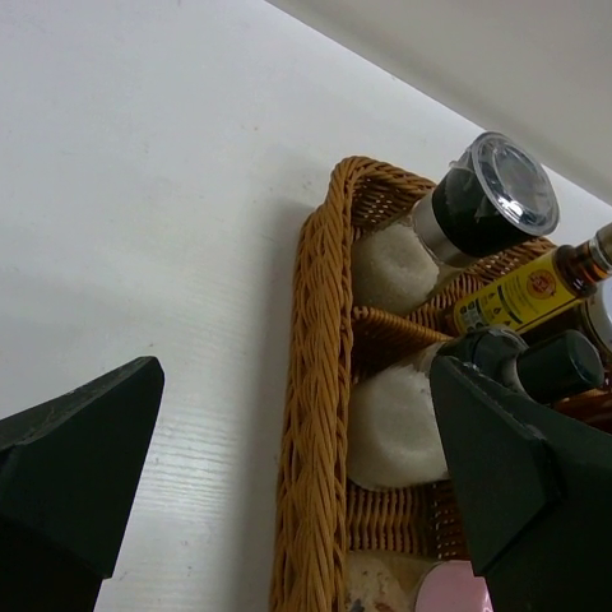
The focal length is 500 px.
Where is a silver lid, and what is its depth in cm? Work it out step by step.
Pixel: (513, 179)
Endpoints: (473, 142), (556, 225)
Apparent span = √((556 − 473)² + (225 − 142)²) = 117 px
True span ≈ 6.1 cm
Depth = focal length × true span ÷ apparent span = 500 × 6.1 ÷ 117 = 26.1 cm
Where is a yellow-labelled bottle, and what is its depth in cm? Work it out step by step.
Pixel: (543, 287)
Endpoints: (547, 254), (573, 305)
Apparent span = √((573 − 547)² + (305 − 254)²) = 57 px
True span ≈ 3.5 cm
Depth = focal length × true span ÷ apparent span = 500 × 3.5 ÷ 57 = 30.7 cm
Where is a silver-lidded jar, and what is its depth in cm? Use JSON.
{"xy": [492, 203], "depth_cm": 24.0}
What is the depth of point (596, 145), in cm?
62.6
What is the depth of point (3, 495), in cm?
7.6
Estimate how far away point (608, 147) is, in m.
0.627
